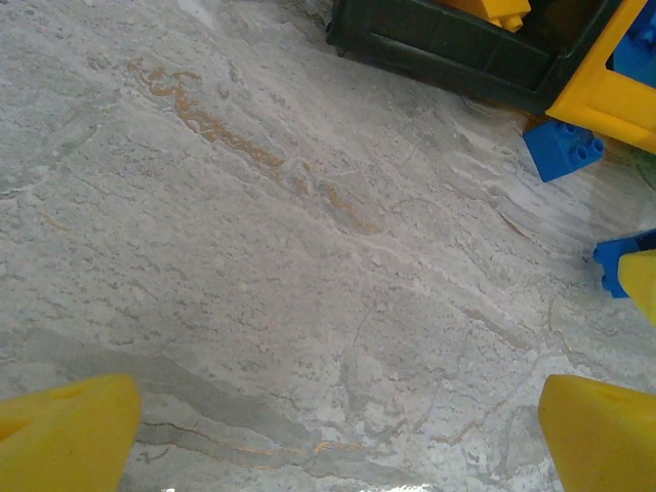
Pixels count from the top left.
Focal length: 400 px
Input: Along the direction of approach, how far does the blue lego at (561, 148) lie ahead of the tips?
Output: I'd say 15.3 cm.
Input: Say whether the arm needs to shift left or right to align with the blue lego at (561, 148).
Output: Right!
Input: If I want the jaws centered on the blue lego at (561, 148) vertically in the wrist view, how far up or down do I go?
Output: It's 2.6 cm up.
